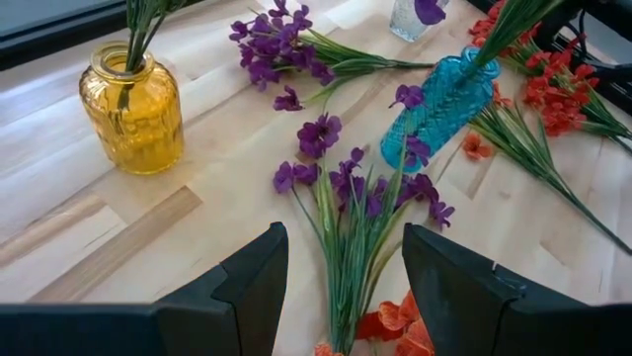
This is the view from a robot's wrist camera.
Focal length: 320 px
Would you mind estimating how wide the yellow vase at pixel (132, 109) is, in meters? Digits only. 0.061
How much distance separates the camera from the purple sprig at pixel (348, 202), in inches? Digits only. 11.9
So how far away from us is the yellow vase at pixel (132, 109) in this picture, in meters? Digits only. 0.211
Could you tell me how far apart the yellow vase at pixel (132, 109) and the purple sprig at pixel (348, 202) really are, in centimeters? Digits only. 18.9
